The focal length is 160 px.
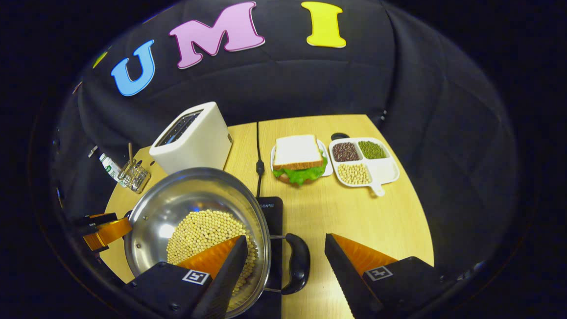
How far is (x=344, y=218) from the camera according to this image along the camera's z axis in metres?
0.244

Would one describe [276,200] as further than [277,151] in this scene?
No

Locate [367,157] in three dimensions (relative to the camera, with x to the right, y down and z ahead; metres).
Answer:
(0.188, -0.009, 0.317)

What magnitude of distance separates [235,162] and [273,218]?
0.238 m

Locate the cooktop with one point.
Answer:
[273,211]

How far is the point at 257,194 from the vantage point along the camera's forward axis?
289mm

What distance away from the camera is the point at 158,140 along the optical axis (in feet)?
0.926

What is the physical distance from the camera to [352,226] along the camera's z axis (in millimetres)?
229

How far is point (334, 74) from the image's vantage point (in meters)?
0.541

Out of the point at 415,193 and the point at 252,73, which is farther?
the point at 252,73

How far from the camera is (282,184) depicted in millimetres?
327

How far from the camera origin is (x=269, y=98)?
24.14 inches

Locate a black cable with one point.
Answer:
(259, 151)

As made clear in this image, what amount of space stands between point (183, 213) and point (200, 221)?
0.042 meters

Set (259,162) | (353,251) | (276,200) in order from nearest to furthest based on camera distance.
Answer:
(353,251) → (276,200) → (259,162)

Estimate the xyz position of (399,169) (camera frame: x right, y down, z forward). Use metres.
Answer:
(0.269, 0.020, 0.292)

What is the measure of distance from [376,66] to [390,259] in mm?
785

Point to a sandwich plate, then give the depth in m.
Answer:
[298, 159], 0.305 m

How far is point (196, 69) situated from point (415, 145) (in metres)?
1.092

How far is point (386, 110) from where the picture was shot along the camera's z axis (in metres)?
0.675
